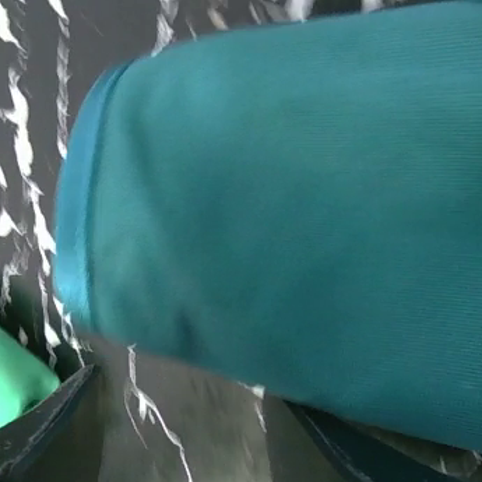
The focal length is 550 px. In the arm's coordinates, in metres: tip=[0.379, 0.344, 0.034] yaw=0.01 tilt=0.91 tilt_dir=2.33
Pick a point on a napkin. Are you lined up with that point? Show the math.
Napkin: at (361, 213)
Spot straight below the gripper: (223, 367)
Error right in the image ~ 0.051 m
Error up in the image ~ 0.048 m
Image right, in the arm's axes = (cos(yaw), sin(yaw)) = (cos(0.01), sin(0.01)) = (1.000, 0.010)
Image up, in the arm's axes = (-sin(yaw), cos(yaw)) = (-0.010, 1.000)
Move = error right * image right + error up * image up = 0.051 * (1.000, 0.010) + 0.048 * (-0.010, 1.000) = (0.051, 0.049) m
New position = tip + move = (0.379, 0.344) + (0.051, 0.049) = (0.430, 0.393) m
Distance to move = sqrt(0.051**2 + 0.049**2) = 0.071 m
Lined up (within 0.02 m)? 0.071 >= 0.02, so no
